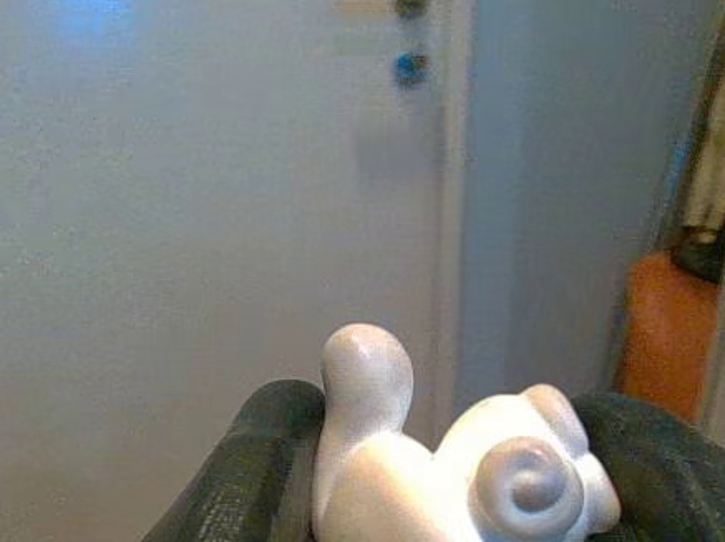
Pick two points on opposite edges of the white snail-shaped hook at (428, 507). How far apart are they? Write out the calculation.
Actual size ~ 3.6 cm
Edge pixels: (312, 517), (616, 493)
Apparent size = sqrt((616 - 312)**2 + (517 - 493)**2) = 305 px
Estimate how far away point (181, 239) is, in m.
0.847
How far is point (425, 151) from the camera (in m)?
0.929
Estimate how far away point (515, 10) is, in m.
0.911
